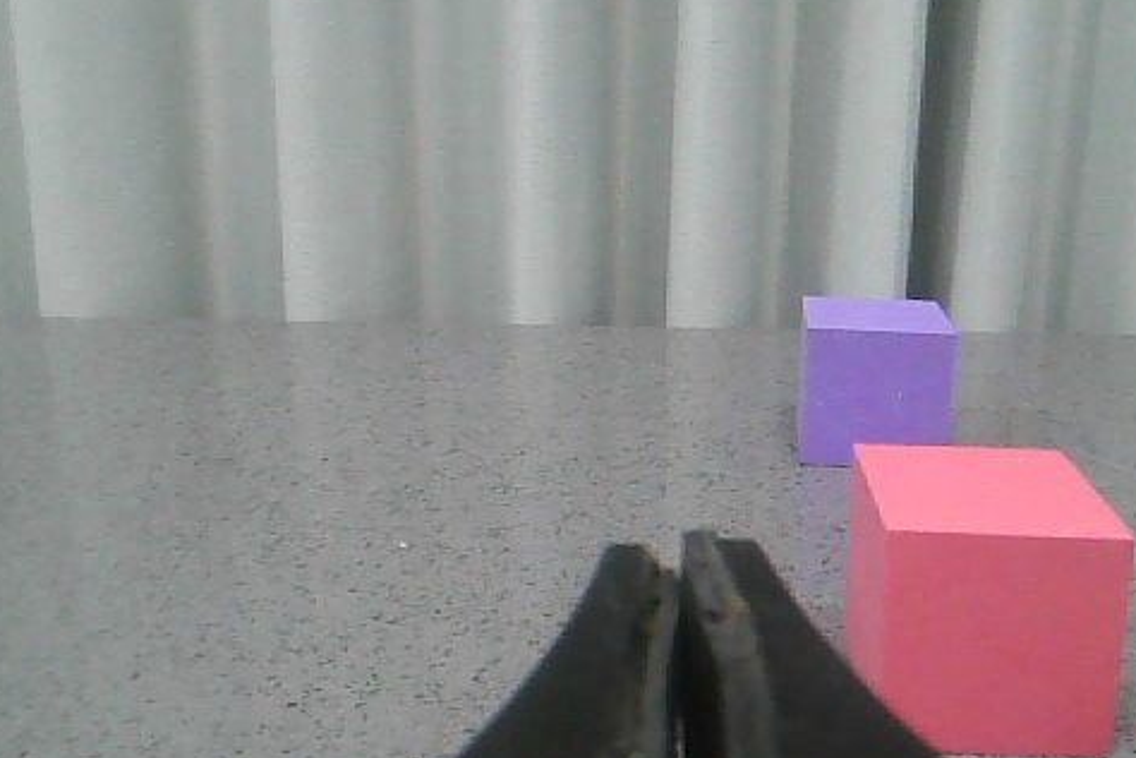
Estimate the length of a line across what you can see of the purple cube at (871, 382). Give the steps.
True size ≈ 6.2 cm
Edge pixels: (801, 379), (954, 387)
Size in pixels = √((954 − 801)² + (387 − 379)²) = 153 px
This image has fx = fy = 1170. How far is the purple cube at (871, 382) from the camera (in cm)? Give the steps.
Distance from the camera = focal length × true size ÷ size in pixels = 1170 × 6.2 ÷ 153 = 47.4 cm
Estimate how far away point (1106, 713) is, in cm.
29.6
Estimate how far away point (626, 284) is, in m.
0.747
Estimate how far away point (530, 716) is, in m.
0.080
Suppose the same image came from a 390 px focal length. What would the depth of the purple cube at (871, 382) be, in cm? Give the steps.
Distance from the camera = focal length × true size ÷ size in pixels = 390 × 6.2 ÷ 153 = 15.8 cm
